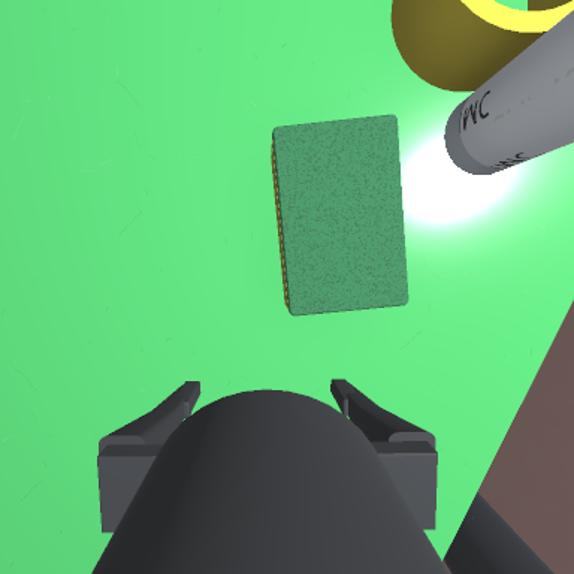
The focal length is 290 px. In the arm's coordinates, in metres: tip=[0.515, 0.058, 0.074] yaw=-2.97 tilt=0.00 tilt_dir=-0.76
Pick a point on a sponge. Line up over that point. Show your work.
Sponge: at (340, 214)
Going straight down, the gripper lands at: (265, 351)
Error right in the picture ≈ 0.042 m
Error up in the picture ≈ 0.086 m
Picture right, in the arm's axes = (cos(yaw), sin(yaw)) = (cos(-2.97), sin(-2.97)) = (-0.985, -0.171)
Picture up, in the arm's axes = (-sin(yaw), cos(yaw)) = (0.171, -0.985)
Move = error right × picture right + error up × picture up = 0.042 × (-0.985, -0.171) + 0.086 × (0.171, -0.985) = (-0.027, -0.092) m
Target = tip + move = (0.515, 0.058) + (-0.027, -0.092) = (0.488, -0.034) m
Distance to move = √((-0.027)² + (-0.092)²) = 0.096 m
Lined up before moving (within 0.02 m)? 0.096 ≥ 0.02, so no
